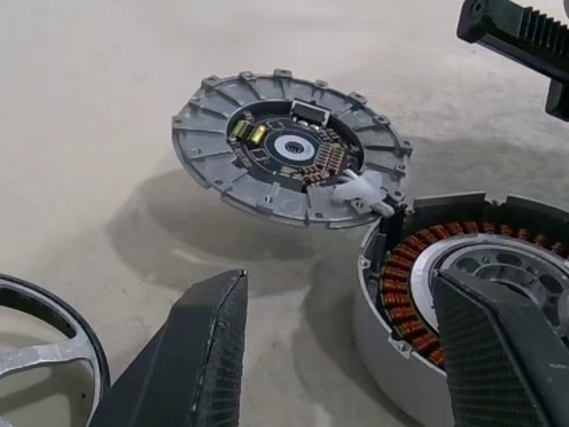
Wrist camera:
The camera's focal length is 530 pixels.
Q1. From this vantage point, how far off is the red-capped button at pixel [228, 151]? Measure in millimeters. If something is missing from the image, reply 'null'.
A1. null

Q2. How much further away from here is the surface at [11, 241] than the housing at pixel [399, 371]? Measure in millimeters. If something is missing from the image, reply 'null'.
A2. 69mm

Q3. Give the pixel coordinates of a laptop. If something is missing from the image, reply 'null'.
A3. null

